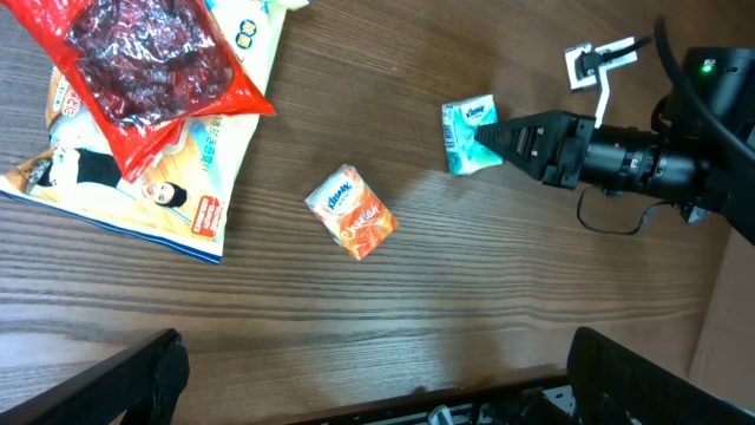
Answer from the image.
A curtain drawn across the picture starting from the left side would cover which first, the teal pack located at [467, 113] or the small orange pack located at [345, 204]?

the small orange pack

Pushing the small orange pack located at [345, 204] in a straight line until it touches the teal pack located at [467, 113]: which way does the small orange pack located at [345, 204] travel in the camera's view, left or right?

right

